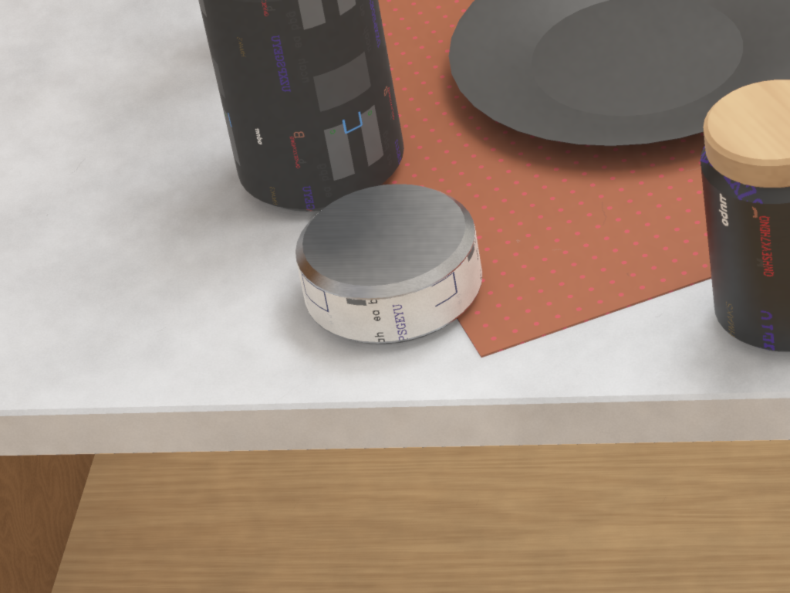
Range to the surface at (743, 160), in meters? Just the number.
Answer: 1.17
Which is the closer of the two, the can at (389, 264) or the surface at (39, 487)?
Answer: can at (389, 264)
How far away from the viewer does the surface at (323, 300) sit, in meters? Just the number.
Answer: 1.27
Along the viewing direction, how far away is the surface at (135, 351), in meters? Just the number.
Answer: 1.30
